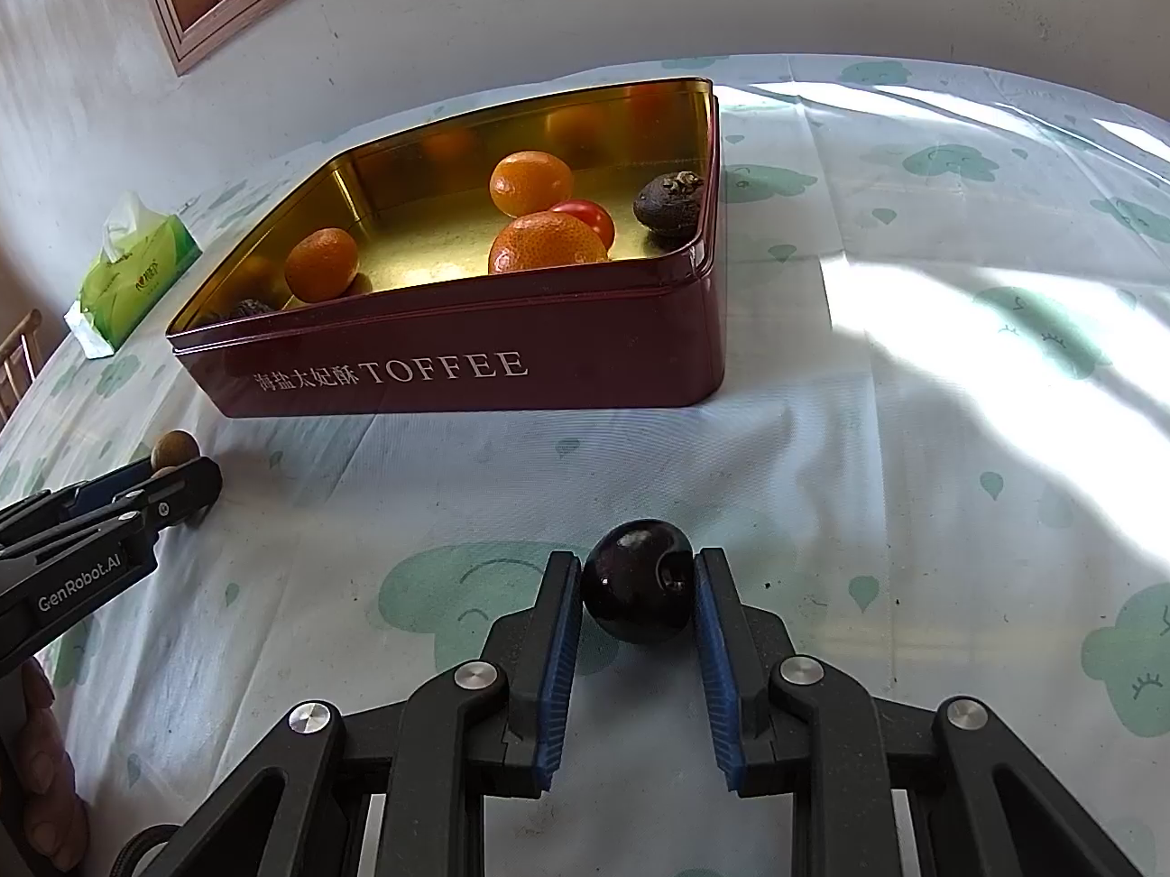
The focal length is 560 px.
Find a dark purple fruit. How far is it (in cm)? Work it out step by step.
Location: (640, 565)
Edge pixels: (637, 521), (637, 643)
Apparent span = 643 - 521 = 122 px
True span: about 2.6 cm
Depth = focal length * true span / apparent span = 560 * 2.6 / 122 = 11.9 cm
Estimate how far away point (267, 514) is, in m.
0.17
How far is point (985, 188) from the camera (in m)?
0.22
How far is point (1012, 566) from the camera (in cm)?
11.1
